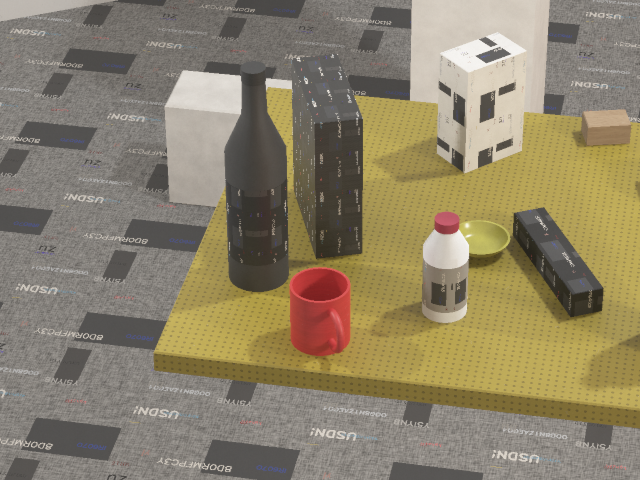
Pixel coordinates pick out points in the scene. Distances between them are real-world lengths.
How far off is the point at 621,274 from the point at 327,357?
1.336 feet

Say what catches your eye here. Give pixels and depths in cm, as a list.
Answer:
- block (606, 127): 305.3 cm
- box (558, 262): 277.8 cm

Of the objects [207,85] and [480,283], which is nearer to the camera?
[480,283]

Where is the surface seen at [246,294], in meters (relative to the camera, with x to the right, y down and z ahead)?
(-0.092, 0.068, 2.787)

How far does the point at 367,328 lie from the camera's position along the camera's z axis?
2.727 metres

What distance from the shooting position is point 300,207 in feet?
9.629

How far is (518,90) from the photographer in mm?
2996

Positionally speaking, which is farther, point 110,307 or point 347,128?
point 110,307

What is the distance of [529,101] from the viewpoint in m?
4.307

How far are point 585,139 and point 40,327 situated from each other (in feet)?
5.038

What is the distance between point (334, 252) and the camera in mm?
2849

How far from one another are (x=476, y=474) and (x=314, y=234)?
1.189 meters

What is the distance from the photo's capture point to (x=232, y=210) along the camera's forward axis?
2.738 meters

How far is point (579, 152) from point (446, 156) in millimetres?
184

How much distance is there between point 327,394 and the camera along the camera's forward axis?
4104 mm

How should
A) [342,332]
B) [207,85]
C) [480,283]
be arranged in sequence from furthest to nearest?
[207,85] → [480,283] → [342,332]

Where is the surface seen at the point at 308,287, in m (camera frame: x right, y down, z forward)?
(-0.014, 0.057, 2.707)

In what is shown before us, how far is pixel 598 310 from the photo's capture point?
9.023ft
